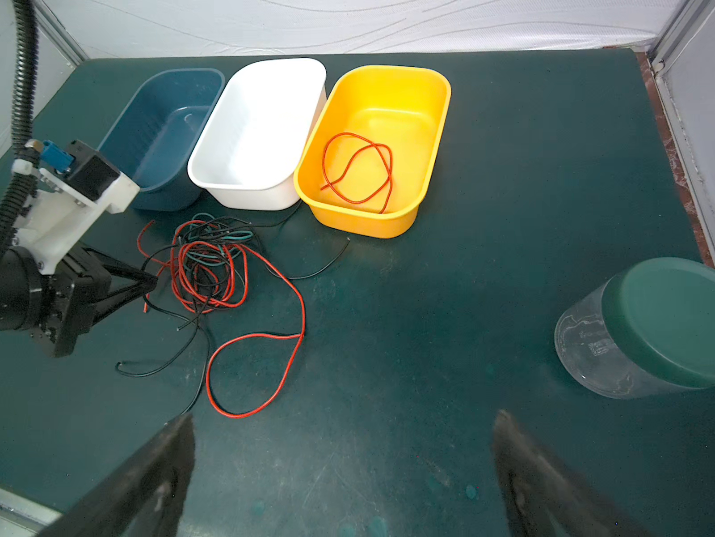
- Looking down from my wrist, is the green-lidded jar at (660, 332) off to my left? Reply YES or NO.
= NO.
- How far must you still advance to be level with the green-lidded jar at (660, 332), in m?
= 0.092
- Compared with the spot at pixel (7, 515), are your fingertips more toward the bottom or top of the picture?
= Top.
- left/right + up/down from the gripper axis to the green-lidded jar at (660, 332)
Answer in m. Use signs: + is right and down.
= (0.210, 0.042)
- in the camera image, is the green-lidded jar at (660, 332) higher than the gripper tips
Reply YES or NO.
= YES.
